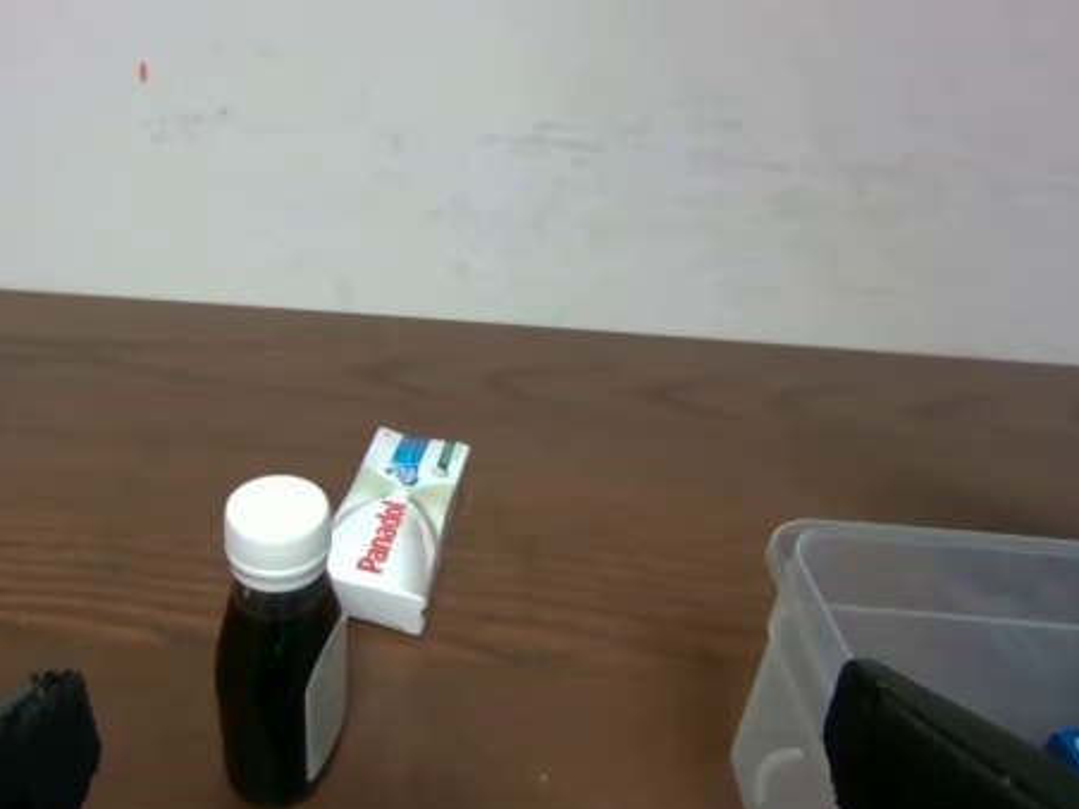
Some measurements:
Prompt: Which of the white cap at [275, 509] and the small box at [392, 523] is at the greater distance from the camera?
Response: The small box

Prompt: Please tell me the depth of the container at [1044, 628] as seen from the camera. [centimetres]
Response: 26.7 cm

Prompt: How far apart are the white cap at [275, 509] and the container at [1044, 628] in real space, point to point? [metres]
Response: 0.266 m

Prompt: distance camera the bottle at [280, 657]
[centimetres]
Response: 22.4 cm

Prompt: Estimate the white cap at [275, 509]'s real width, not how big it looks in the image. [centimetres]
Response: 2.9 cm

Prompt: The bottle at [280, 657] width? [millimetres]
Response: 40 mm

